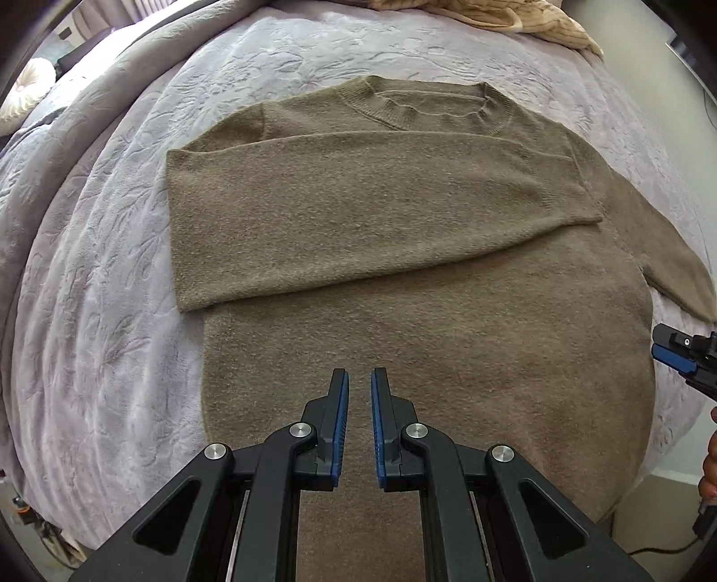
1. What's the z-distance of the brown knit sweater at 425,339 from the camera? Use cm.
Its depth is about 16.3 cm.
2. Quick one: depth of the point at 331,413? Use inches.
The camera is 3.3 in from the point at 331,413.
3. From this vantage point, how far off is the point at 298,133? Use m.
It's about 0.198 m away.
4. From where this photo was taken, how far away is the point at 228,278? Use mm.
I'd estimate 168 mm.
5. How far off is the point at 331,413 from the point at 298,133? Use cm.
The distance is about 21.8 cm.
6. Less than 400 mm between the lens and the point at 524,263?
Yep
